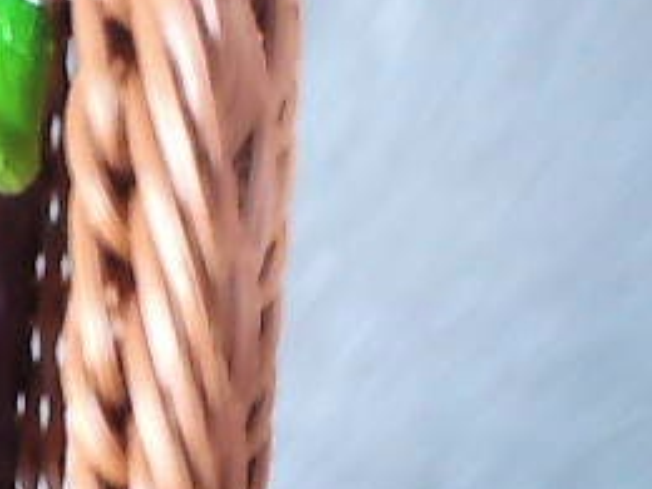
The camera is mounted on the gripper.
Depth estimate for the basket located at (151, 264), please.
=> 0.104 m
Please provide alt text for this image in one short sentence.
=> A close-up of the braided edge of a brown wicker basket against a pale blue-grey surface.
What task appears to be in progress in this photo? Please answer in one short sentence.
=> The task cannot be determined, as the view shows only the side of a woven basket with items partly in view, and no action is visible.
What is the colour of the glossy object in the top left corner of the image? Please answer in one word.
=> Green
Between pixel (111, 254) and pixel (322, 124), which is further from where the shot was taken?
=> Pixel (322, 124)
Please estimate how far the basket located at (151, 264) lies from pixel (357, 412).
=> 0.266 m
